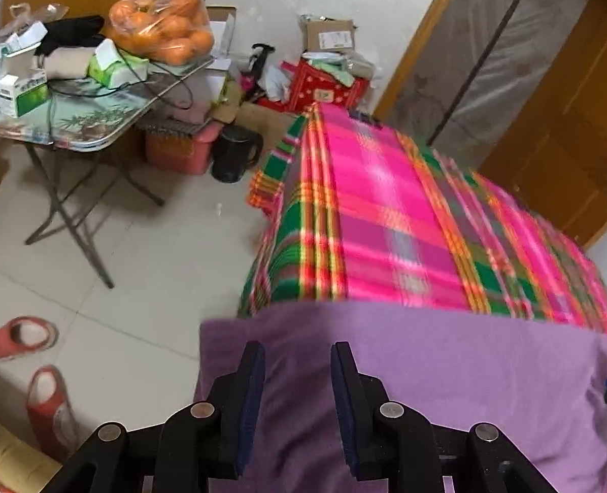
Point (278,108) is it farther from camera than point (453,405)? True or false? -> true
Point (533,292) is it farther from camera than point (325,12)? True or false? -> false
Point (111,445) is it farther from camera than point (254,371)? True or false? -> false
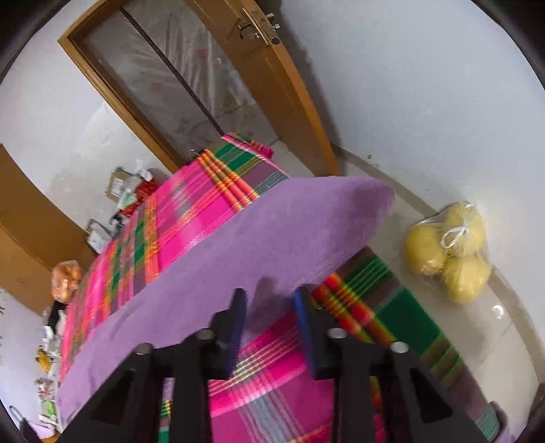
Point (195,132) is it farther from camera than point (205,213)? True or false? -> true
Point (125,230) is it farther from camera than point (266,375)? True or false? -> true
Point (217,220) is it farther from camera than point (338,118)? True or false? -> false
